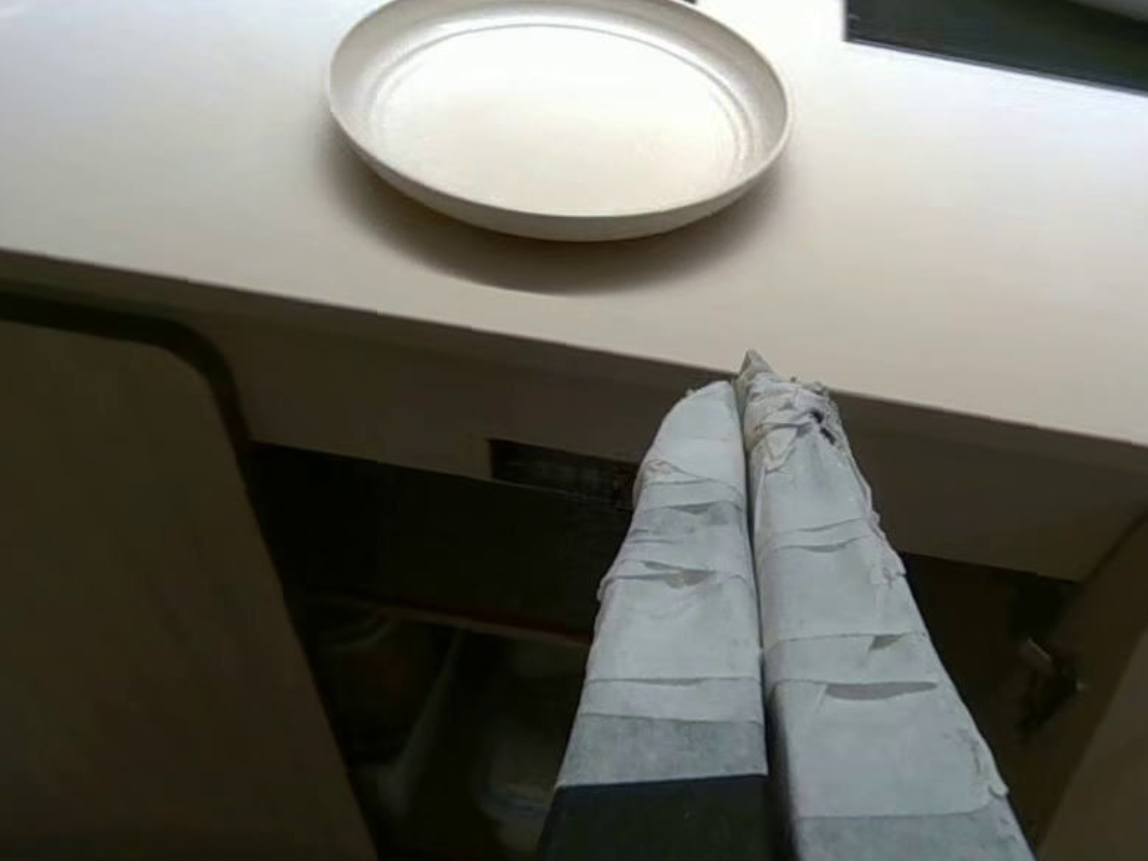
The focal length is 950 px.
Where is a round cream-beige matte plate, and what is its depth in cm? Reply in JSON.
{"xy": [559, 105], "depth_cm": 42.4}
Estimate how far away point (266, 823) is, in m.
0.79
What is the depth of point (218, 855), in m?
0.89
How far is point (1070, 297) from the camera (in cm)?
38.9
